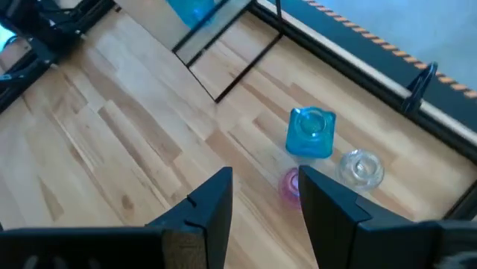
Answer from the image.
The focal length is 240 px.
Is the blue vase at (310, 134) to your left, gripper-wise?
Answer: no
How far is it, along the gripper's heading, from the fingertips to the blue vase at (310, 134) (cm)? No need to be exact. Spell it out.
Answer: twenty-two centimetres
